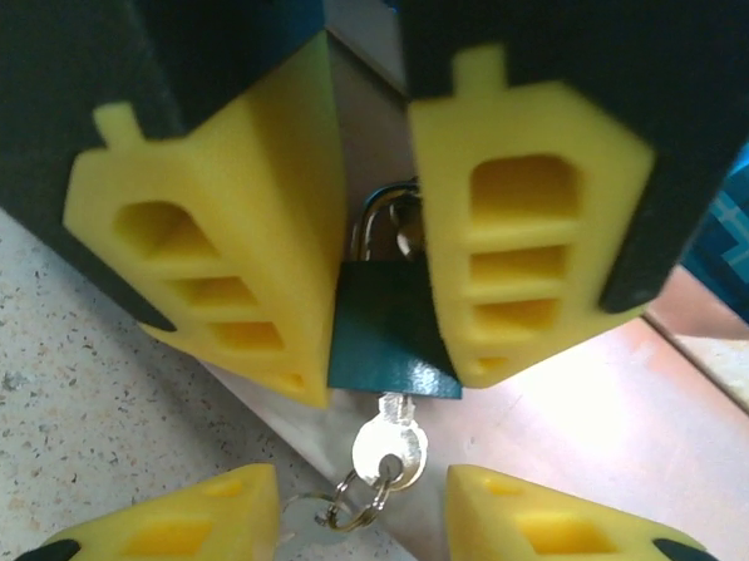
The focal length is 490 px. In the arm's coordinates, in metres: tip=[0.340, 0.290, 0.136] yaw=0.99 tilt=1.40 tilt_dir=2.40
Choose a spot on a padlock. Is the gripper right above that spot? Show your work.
Padlock: pixel (384, 333)
Going straight down, the gripper lands at: (361, 488)
Offset right in the picture ~ -0.015 m (measured parallel to the ground, though from here the point appears right of the landing spot)
Offset up in the picture ~ 0.013 m
Picture right, in the arm's axes = (cos(yaw), sin(yaw)) = (cos(0.99), sin(0.99)) = (0.549, 0.836)
Picture up, in the arm's axes = (-sin(yaw), cos(yaw)) = (-0.836, 0.549)
Move = offset right * picture right + offset up * picture up = -0.015 * (0.549, 0.836) + 0.013 * (-0.836, 0.549) = (-0.019, -0.005) m
New position = tip + move = (0.340, 0.290) + (-0.019, -0.005) = (0.321, 0.285) m
Length of the move = sqrt((-0.019)**2 + (-0.005)**2) = 0.01965 m
Lined up (within 0.02 m)? 0.01965 < 0.02, so yes
